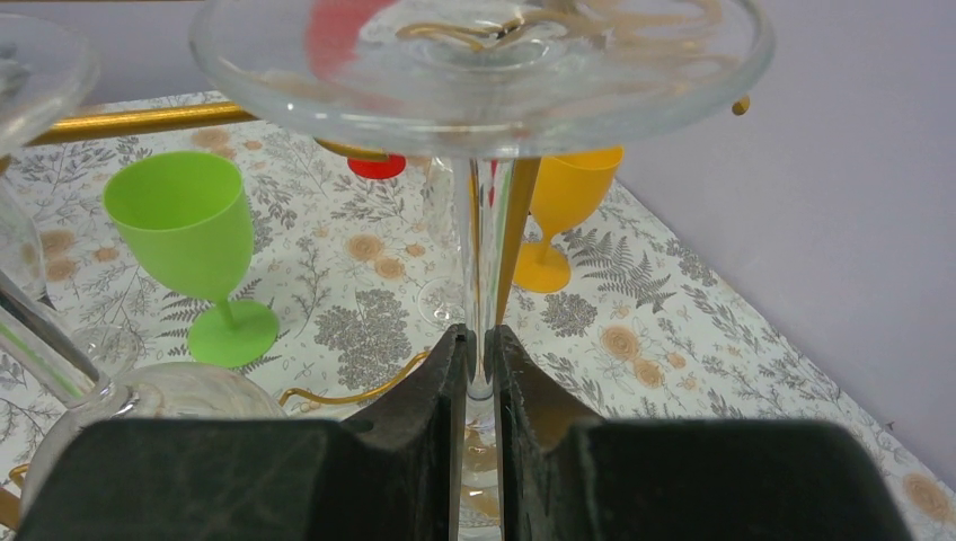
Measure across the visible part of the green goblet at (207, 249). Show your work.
Physical span: about 18.2 cm
Endpoints: (152, 157), (267, 349)
Span in the image = sqrt((267 - 152)^2 + (349 - 157)^2) = 224 px
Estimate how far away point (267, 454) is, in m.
0.033
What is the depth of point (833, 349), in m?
0.499
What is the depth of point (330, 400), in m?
0.409
